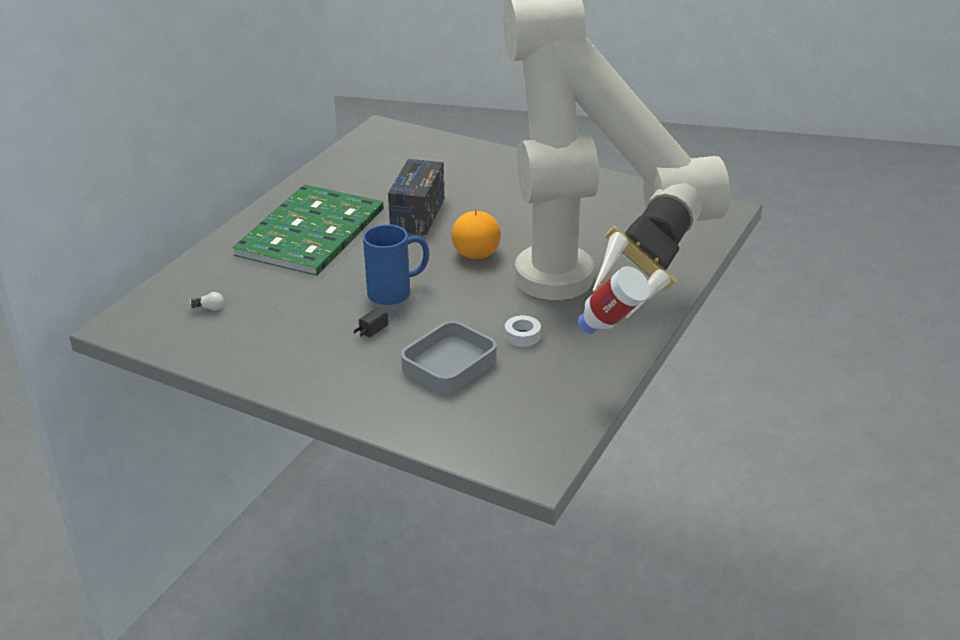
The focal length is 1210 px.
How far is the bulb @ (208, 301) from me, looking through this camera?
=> 1.84 m
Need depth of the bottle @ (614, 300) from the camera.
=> 1.56 m
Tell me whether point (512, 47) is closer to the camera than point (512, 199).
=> yes
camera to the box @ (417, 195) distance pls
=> 2.00 m
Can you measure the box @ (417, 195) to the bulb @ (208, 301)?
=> 0.39 m
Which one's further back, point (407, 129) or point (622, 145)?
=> point (407, 129)
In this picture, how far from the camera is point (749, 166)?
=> 3.82 m
